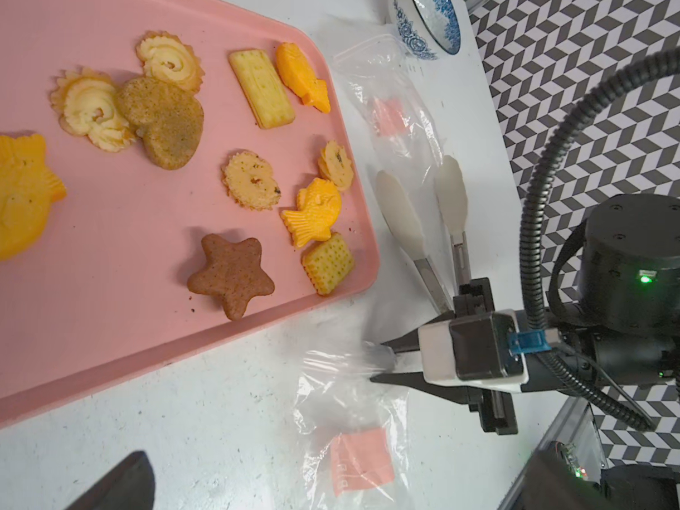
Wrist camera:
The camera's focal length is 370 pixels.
The bag located at column 360, row 412: nearer than 6.7 inches to the end effector's fingertips? no
